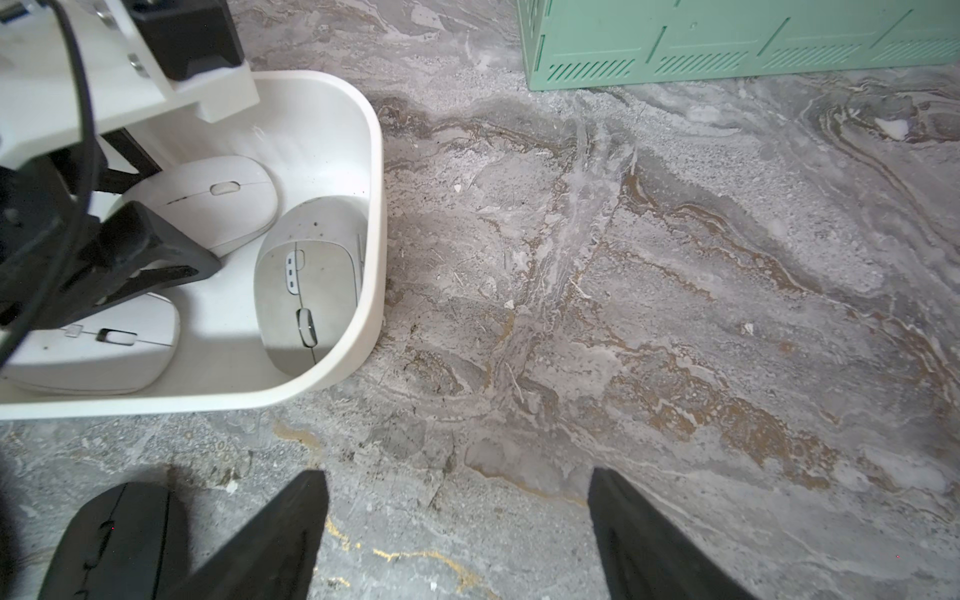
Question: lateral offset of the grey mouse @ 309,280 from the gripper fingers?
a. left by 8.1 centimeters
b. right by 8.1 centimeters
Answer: a

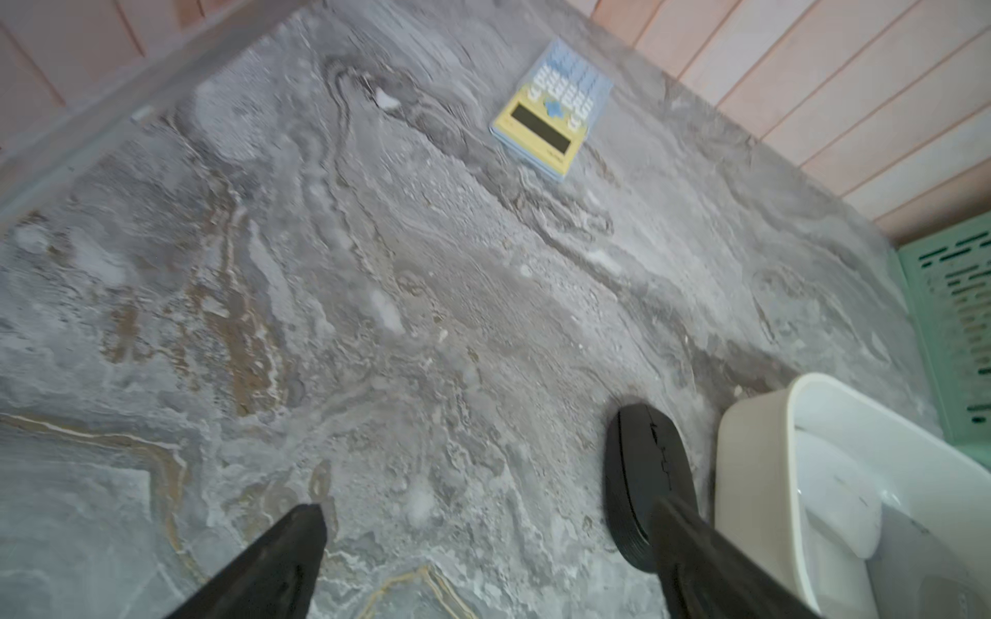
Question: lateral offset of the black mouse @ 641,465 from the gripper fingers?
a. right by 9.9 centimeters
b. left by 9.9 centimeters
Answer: a

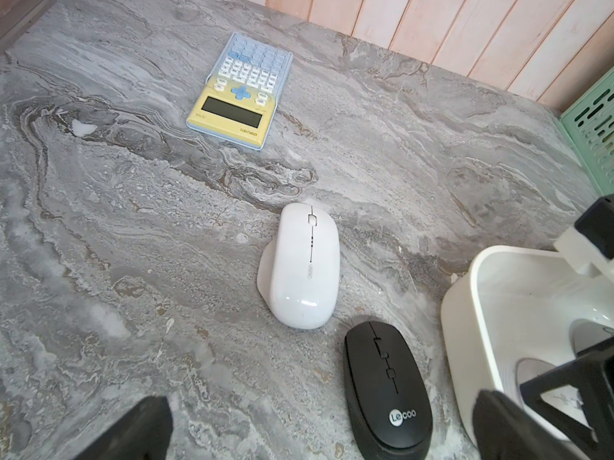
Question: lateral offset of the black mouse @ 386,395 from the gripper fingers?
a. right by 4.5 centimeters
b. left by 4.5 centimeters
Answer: a

